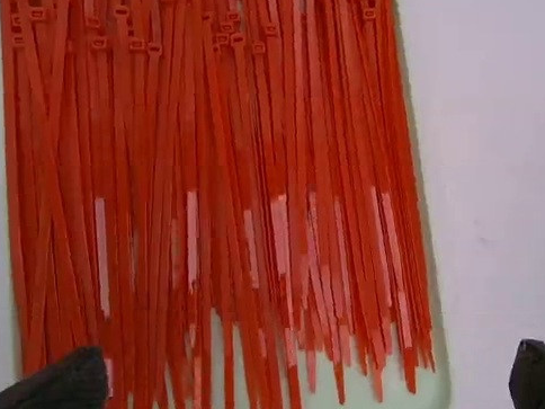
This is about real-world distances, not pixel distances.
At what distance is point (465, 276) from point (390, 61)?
0.165 metres

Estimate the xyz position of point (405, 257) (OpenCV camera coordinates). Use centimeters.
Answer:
(9.2, 3.6, 29.6)

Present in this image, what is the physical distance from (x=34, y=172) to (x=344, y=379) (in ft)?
0.757

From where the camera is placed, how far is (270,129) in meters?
0.295

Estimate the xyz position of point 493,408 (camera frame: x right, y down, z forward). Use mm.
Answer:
(158, 146, 299)

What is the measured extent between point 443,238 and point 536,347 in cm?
23.8

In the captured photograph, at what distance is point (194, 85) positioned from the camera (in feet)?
0.950

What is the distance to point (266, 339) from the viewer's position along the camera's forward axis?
0.281 metres

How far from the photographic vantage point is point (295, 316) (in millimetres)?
284

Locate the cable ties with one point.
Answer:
[208,158]

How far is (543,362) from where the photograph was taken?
0.078m

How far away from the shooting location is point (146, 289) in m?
0.274

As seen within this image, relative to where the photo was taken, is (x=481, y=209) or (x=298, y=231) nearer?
(x=298, y=231)

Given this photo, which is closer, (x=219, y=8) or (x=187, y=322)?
(x=187, y=322)

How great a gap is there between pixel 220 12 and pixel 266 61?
4.4 cm

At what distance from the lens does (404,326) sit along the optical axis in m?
0.291

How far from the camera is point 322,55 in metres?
0.308

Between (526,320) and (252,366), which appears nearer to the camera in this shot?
(252,366)
